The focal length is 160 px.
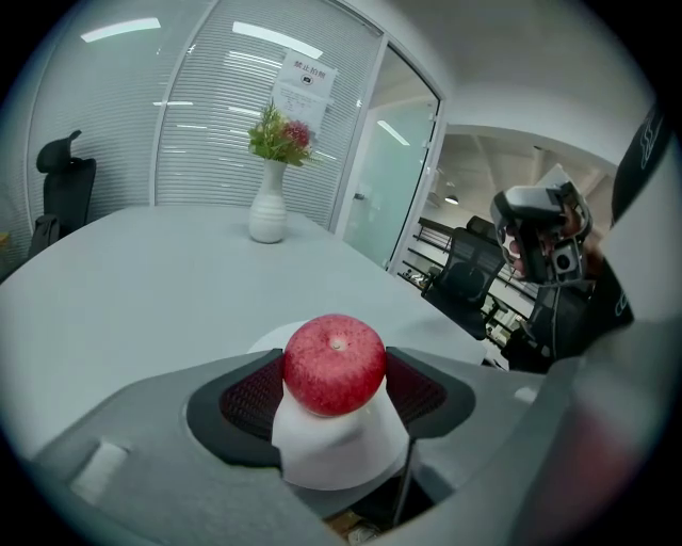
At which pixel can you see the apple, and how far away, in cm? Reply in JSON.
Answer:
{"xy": [333, 364], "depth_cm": 7.5}

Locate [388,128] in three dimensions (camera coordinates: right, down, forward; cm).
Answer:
(61.8, -180.9, 158.9)

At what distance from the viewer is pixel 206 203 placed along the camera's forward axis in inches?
26.08

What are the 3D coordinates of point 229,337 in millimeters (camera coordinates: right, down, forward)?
(-117, 71, 146)

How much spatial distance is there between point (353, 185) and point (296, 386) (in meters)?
2.439

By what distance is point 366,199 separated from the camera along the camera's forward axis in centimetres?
208.3

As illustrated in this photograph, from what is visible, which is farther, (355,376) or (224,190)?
(224,190)

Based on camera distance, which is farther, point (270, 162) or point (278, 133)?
point (270, 162)

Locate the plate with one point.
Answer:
(338,453)

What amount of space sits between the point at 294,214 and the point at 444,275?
1289 mm

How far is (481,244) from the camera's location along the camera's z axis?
44.86 inches

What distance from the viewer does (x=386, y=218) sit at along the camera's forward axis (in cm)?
187.4

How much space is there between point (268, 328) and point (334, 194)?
108.6 cm

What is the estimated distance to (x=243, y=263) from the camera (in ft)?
0.922

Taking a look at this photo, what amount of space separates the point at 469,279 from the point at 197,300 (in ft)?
5.296

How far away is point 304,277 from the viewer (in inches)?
11.55

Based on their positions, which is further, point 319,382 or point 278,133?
point 278,133

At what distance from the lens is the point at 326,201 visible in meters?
1.063

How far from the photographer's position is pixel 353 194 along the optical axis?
7.056 ft
